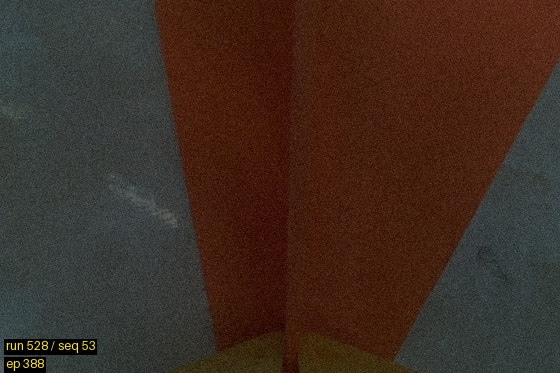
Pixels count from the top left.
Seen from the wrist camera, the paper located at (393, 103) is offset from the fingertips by 1 in to the right.
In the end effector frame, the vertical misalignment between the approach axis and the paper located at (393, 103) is 2 in up.
